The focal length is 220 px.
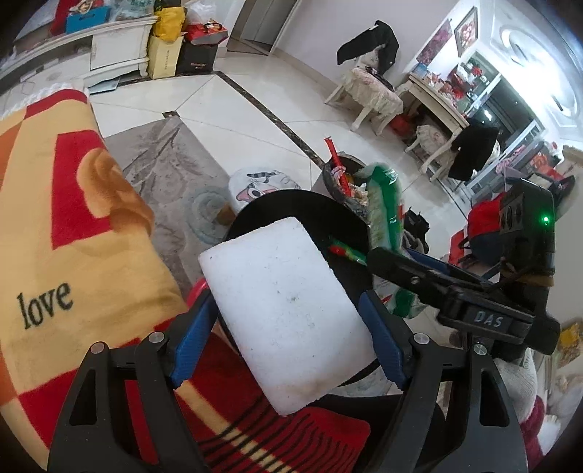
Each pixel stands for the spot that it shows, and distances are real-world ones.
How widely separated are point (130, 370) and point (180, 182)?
823mm

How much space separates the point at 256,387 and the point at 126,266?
11.7cm

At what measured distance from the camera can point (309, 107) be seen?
163.2cm

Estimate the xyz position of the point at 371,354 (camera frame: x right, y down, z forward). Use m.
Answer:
(0.039, 0.055, 0.090)

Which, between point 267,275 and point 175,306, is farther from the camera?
point 175,306

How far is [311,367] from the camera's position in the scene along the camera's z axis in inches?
3.45

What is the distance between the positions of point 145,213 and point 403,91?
2.537 meters

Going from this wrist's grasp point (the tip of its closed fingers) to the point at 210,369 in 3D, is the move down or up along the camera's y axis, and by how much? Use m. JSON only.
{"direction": "down", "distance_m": 0.046}

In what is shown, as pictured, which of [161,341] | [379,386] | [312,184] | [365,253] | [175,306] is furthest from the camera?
[312,184]

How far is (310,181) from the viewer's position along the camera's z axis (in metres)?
1.075

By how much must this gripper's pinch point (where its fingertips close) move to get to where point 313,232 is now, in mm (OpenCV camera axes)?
(32, -42, 162)

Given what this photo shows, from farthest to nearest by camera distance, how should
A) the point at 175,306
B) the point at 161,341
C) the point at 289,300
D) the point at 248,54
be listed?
the point at 248,54
the point at 175,306
the point at 289,300
the point at 161,341

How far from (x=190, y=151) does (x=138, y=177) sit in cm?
26.3

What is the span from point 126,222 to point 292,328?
140mm

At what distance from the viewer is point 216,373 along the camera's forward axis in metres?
0.115

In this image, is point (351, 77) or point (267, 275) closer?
point (267, 275)

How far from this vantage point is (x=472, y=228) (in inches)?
21.82

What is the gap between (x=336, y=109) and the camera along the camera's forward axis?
6.164 ft

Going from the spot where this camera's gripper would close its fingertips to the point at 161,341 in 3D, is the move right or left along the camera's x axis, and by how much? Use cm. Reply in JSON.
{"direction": "left", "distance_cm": 4.8}

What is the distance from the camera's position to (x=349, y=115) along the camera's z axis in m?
1.921

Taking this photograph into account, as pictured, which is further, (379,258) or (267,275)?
(379,258)

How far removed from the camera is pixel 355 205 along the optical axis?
24.14 inches

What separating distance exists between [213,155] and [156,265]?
87.9cm

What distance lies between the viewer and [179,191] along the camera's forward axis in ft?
2.407

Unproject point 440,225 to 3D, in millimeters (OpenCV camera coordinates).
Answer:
(1285, -105, 1587)

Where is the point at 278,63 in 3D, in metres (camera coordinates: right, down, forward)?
(-0.123, -2.199, 2.191)

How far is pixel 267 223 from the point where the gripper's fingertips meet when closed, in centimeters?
12.8
